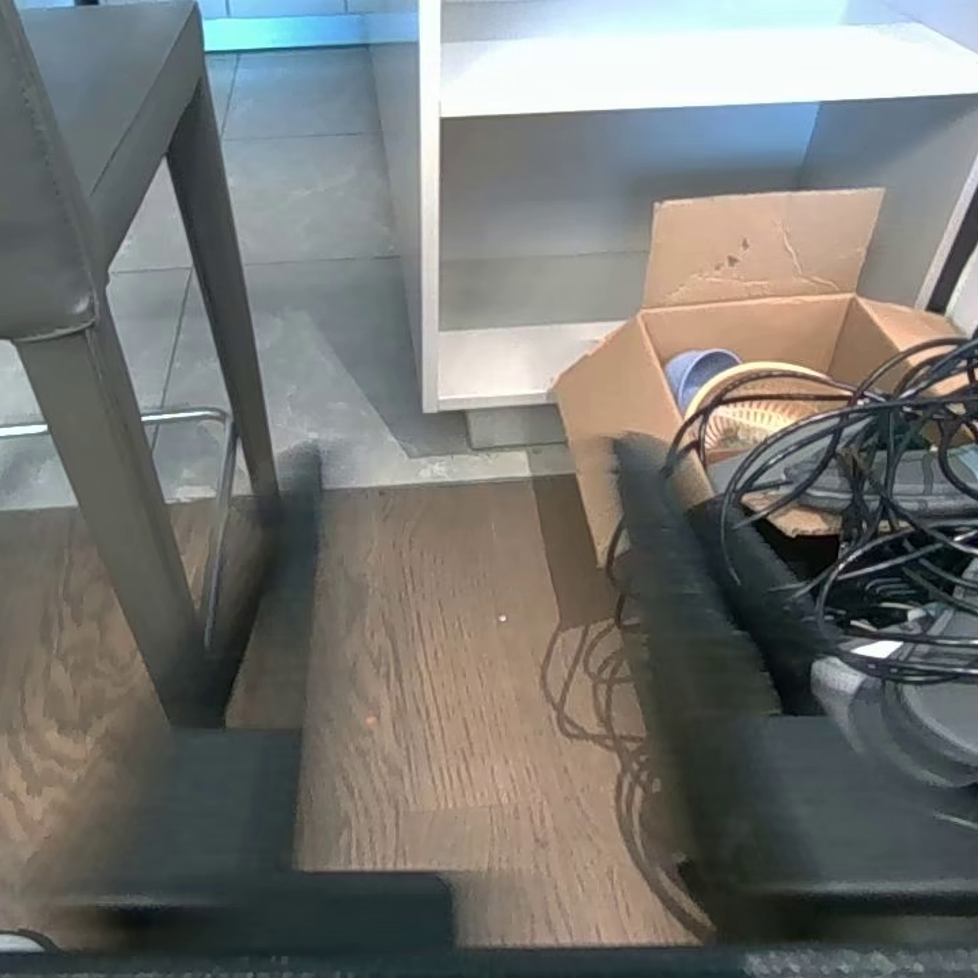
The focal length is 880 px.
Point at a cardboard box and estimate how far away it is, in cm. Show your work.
Pixel: (759, 253)
Edges: (562, 420), (872, 226)
Size in pixels = √((872 − 562)² + (420 − 226)²) = 366 px
Physical size ≈ 37.3 cm
Distance from the camera = focal length × physical size / size in pixels = 880 × 37.3 / 366 = 89.7 cm
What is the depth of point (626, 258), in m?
1.246
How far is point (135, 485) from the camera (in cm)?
45.9
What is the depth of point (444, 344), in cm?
108.0
